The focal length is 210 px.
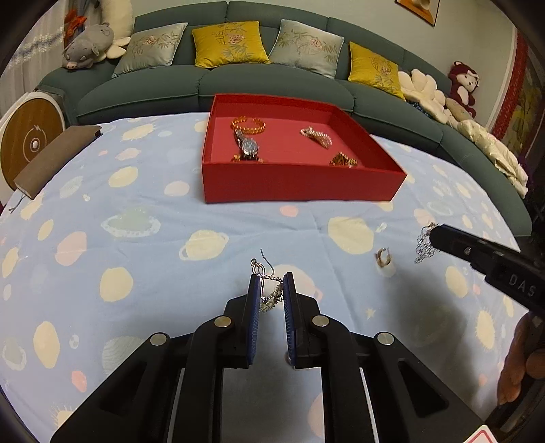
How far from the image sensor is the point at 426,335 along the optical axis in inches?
5.63

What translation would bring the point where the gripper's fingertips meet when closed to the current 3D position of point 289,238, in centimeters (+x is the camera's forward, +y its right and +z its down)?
(6.4, 1.4, -2.7)

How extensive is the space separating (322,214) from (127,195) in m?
0.22

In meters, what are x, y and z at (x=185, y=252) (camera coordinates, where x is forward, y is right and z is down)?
(0.168, -0.075, 0.020)

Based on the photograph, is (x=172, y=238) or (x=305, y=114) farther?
(x=305, y=114)

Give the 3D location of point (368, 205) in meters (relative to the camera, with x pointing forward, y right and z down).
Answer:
(0.245, 0.119, -0.029)

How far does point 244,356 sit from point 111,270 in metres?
0.15

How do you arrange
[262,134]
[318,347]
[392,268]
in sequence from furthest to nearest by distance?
[262,134], [392,268], [318,347]

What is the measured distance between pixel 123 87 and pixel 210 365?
1.12 metres

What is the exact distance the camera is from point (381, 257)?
0.20 m

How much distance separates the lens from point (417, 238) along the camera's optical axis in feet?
0.73

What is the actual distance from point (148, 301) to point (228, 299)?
64 mm

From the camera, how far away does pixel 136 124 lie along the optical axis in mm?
315

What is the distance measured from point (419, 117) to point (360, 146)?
1.04 meters

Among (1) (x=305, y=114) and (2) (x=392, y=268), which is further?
(1) (x=305, y=114)

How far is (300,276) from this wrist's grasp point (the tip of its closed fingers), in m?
0.05

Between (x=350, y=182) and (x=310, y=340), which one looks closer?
(x=310, y=340)

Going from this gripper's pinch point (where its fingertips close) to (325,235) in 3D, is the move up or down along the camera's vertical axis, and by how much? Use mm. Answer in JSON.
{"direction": "up", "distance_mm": 28}

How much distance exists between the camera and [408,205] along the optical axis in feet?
0.87

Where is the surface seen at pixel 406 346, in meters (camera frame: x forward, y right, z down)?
(0.137, 0.116, 0.102)

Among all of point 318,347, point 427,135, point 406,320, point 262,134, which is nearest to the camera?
point 318,347

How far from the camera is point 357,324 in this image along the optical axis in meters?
0.15

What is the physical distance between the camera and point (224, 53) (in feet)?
2.69

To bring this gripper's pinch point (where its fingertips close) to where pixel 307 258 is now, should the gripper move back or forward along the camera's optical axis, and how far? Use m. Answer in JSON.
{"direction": "forward", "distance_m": 0.052}

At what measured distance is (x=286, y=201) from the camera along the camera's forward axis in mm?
226

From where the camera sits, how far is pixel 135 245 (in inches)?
6.37

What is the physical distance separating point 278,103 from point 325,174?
9.20 inches
